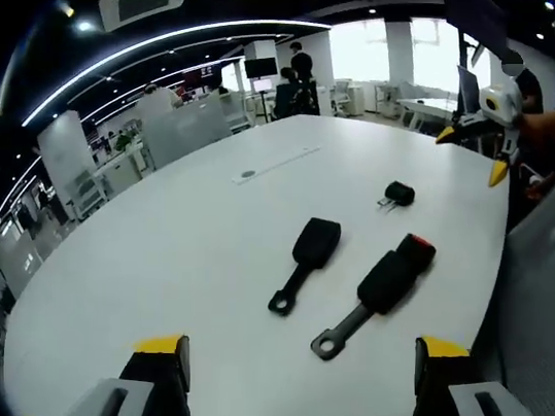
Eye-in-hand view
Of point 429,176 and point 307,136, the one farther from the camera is point 307,136.
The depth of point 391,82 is 352.7 cm.
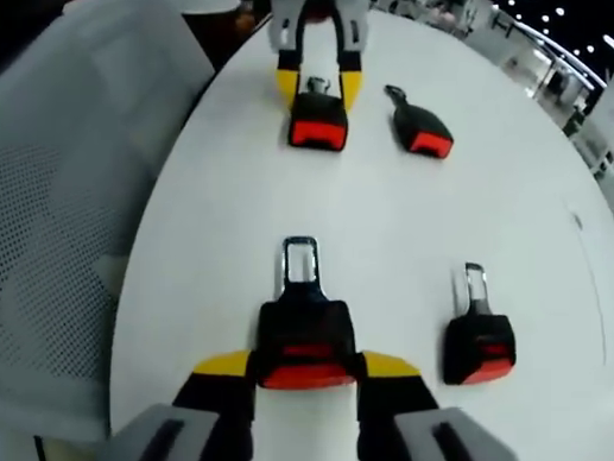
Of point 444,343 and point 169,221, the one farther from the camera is point 169,221.
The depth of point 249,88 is 27.0 cm.
